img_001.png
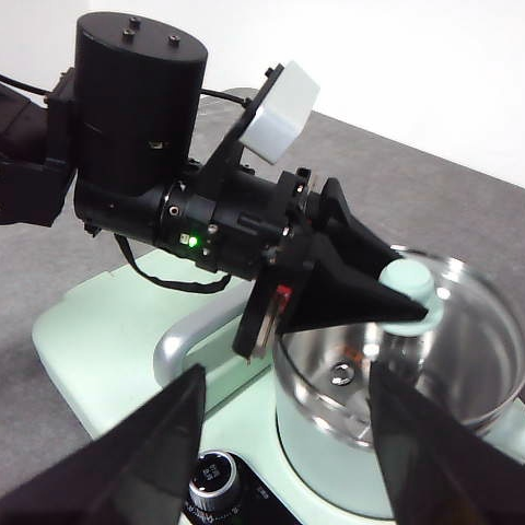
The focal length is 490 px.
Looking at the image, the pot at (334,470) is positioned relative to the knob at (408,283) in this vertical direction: down.
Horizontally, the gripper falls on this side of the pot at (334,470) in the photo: left
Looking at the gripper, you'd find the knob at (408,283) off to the right in this shot.
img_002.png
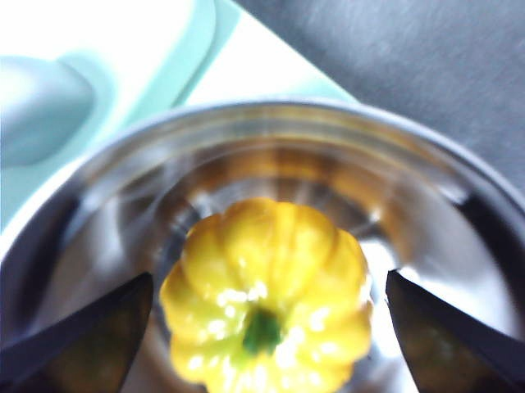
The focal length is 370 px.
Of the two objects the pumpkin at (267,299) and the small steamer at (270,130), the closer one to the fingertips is the pumpkin.
